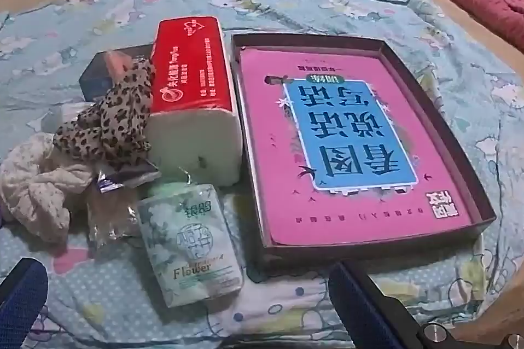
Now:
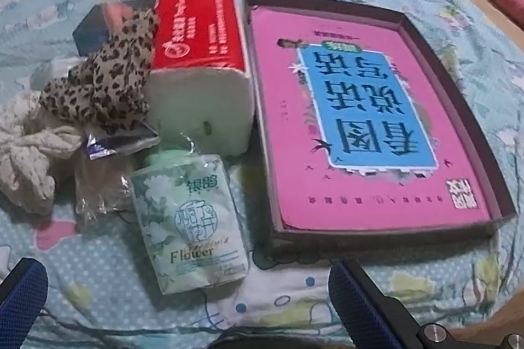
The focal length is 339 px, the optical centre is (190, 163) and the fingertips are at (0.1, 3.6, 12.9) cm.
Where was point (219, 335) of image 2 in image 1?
[220, 342]
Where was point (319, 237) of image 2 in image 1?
[306, 252]
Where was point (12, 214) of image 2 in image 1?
[30, 243]
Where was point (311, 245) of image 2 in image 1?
[299, 260]
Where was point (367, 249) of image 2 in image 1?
[353, 260]
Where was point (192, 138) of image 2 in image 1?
[189, 171]
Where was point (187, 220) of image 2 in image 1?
[186, 241]
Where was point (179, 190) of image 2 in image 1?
[178, 215]
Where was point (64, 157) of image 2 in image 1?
[77, 192]
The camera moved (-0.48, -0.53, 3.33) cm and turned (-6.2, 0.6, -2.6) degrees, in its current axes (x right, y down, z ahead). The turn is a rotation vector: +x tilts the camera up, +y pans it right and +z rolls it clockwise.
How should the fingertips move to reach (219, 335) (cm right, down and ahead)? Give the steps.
Match in image 1: (220, 342)
Lens distortion: too large to triangulate
Estimated depth ≈ 19.8 cm
Right of the camera ≈ 1.9 cm
Down from the camera ≈ 11.1 cm
From the fingertips = (right, down, depth) - fingertips = (1.9, 11.1, 19.8) - (0.1, 3.6, 12.9) = (1.8, 7.5, 6.9) cm
Between the fingers? no
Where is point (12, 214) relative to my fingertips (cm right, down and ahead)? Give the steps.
Match in image 1: (30, 243)
Lens distortion: too large to triangulate
Estimated depth ≈ 24.1 cm
Right of the camera ≈ -14.2 cm
Down from the camera ≈ 4.1 cm
From the fingertips = (right, down, depth) - fingertips = (-14.2, 4.1, 24.1) - (0.1, 3.6, 12.9) = (-14.3, 0.5, 11.2) cm
Between the fingers? no
